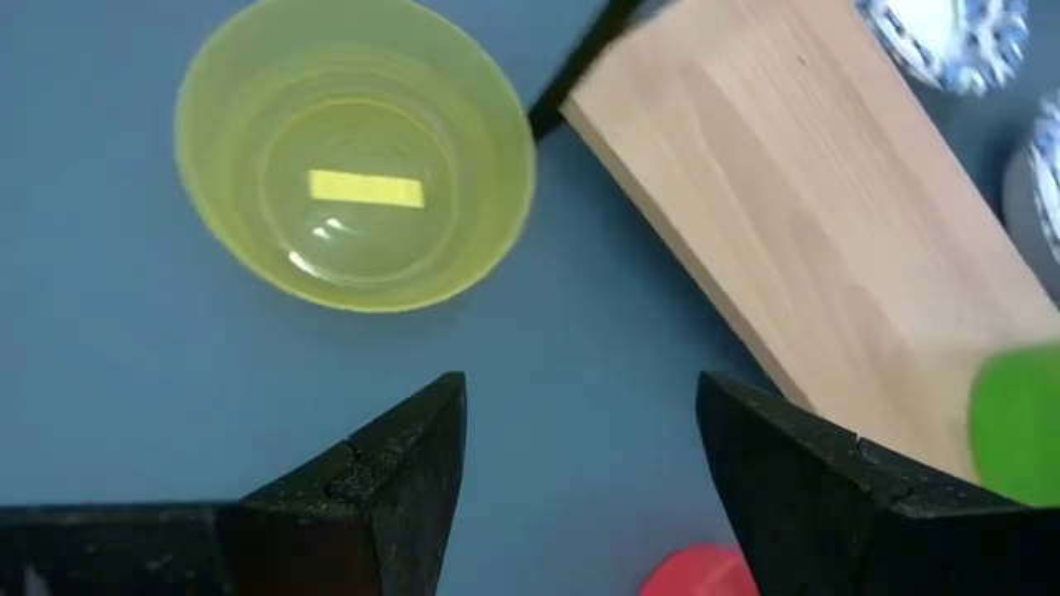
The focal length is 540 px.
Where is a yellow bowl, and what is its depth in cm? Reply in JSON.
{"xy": [358, 149], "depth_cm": 23.3}
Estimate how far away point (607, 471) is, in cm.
24.6
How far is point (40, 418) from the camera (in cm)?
18.1
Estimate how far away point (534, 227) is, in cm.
25.6
